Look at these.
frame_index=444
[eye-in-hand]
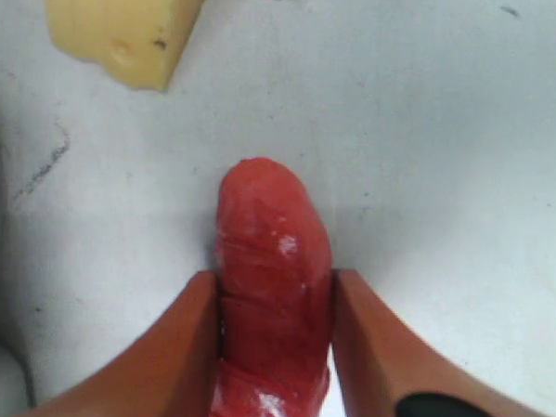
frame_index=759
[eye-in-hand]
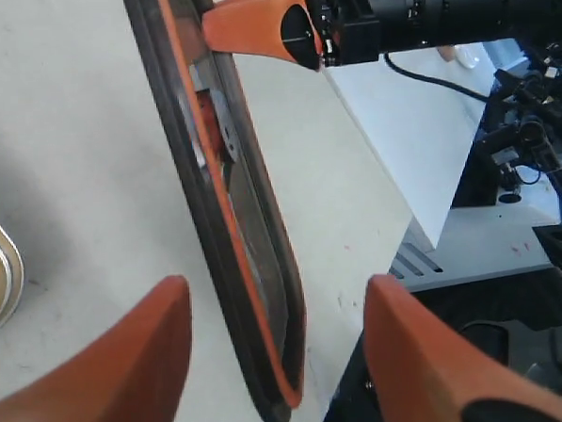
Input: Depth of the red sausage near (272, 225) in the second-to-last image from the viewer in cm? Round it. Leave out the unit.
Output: 11
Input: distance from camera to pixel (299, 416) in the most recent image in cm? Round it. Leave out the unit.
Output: 50
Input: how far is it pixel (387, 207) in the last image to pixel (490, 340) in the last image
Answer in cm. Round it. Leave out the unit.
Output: 34
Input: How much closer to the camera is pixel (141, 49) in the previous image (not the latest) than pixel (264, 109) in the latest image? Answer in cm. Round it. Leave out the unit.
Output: 54
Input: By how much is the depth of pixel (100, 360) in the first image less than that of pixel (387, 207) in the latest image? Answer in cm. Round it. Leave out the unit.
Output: 67
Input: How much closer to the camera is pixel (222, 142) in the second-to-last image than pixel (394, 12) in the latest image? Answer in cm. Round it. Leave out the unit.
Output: 11
